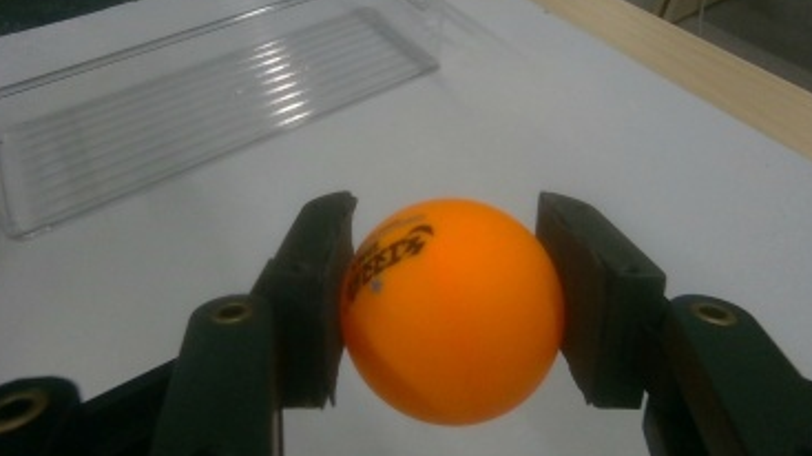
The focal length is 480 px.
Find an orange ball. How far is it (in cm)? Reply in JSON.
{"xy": [450, 306], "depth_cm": 6.9}
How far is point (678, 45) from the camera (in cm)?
36.2
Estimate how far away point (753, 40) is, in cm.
152.0
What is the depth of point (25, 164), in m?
0.256
